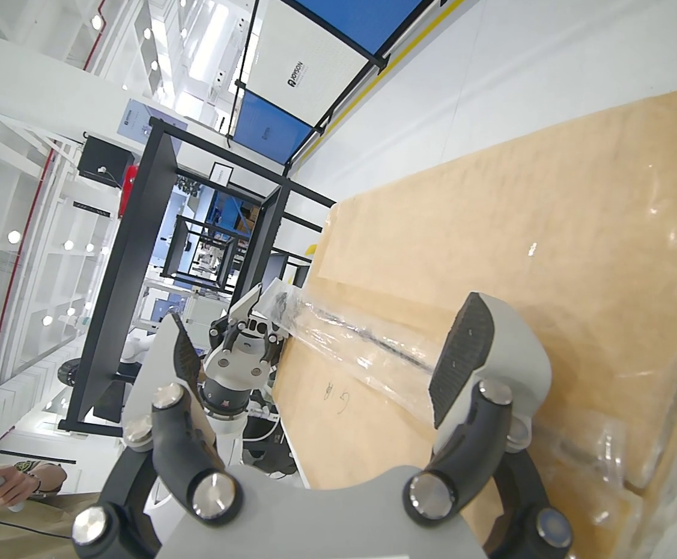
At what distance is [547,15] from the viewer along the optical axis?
107.1 centimetres

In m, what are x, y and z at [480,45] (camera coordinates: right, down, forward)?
(0.698, -1.146, 1.381)

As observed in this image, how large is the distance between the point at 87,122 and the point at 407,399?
172.49 inches

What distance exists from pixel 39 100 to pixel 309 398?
459.4 centimetres

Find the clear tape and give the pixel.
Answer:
(351, 339)

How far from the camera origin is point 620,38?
800 millimetres

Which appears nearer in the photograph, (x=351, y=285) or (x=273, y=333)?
(x=351, y=285)

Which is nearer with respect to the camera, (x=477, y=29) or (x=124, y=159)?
(x=477, y=29)

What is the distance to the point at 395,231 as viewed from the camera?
0.726 ft

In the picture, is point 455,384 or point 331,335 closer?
point 455,384

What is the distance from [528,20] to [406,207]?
1589 mm

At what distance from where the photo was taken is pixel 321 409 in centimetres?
23.6

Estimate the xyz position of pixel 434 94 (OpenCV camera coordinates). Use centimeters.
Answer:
(53.1, -102.6, 161.0)

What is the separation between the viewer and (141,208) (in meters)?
0.728

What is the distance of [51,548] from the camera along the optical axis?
537 millimetres

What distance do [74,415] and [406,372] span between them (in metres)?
0.876

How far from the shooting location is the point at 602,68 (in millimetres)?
834

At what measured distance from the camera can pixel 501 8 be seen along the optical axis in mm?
1325
